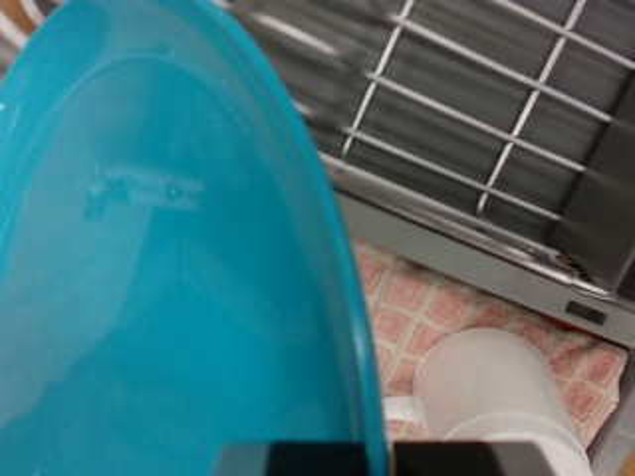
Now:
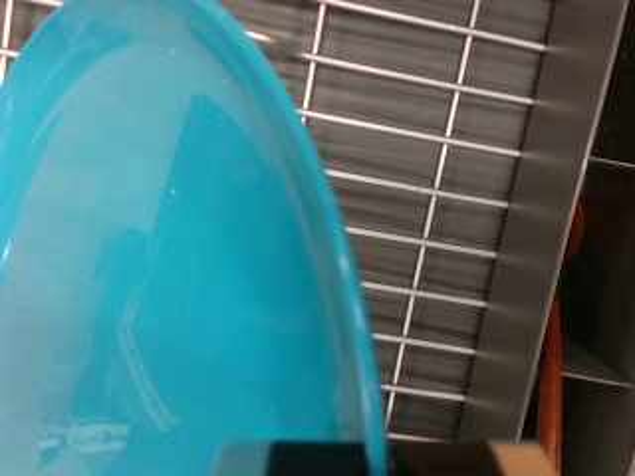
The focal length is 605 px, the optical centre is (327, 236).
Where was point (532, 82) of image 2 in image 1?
out of view
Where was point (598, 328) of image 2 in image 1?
out of view
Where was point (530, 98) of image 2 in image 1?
out of view
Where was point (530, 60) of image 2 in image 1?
out of view
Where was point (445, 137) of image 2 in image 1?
out of view
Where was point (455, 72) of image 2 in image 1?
out of view
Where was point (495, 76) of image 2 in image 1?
out of view
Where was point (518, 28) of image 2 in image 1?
out of view
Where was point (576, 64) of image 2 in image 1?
out of view
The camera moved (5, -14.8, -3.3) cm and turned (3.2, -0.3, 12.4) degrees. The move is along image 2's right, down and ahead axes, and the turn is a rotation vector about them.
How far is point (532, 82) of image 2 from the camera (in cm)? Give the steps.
Same point in image 1: out of view, so can't triangulate
Depth by eye ≈ 35.9 cm
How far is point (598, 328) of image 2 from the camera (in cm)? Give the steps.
Same point in image 1: out of view, so can't triangulate
Depth by eye ≈ 31.6 cm
